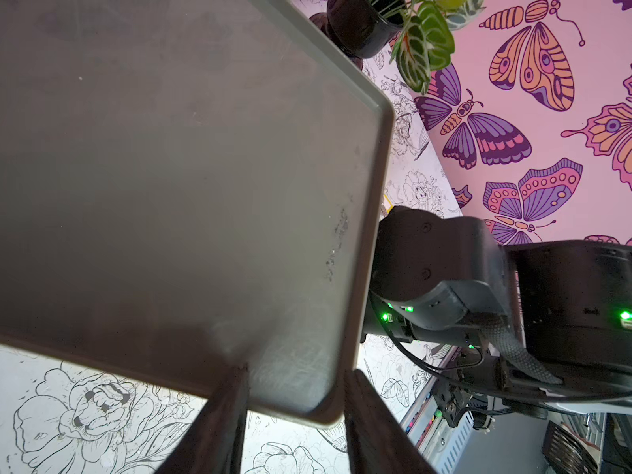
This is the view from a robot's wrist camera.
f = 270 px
If you measured from the camera, would the point at <233, 328> or the point at <529, 162> be closer? Answer in JSON. Answer: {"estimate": "point at <233, 328>"}
what depth is the point at <313, 121> at
I need it in metres. Answer in JSON. Answer: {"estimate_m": 0.160}
How far away from the viewer does the point at <104, 282> sit in metres? Answer in JSON. Answer: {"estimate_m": 0.087}
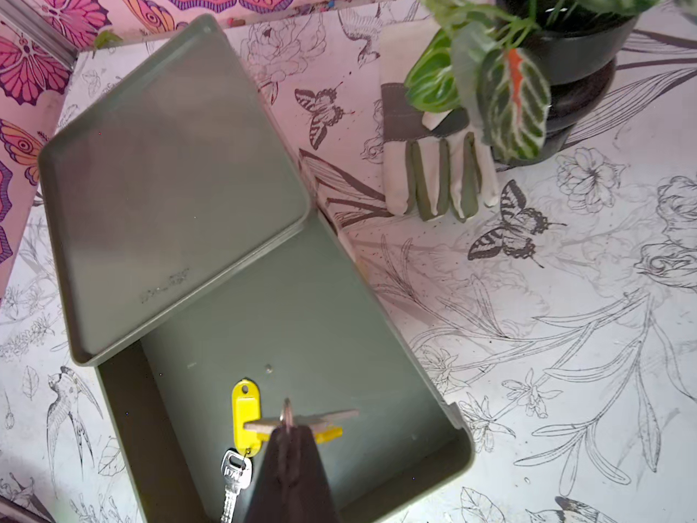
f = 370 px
If you measured from the camera, would the point at <658, 267> or the point at <388, 361> be closer? Answer in JSON. Answer: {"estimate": "point at <388, 361>"}
what depth is the point at <205, 173> at
I need it in metres. Answer in JSON. Answer: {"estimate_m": 0.253}
How far away from the viewer does the point at <516, 280> sit in metres? Answer in JSON. Answer: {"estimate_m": 0.398}
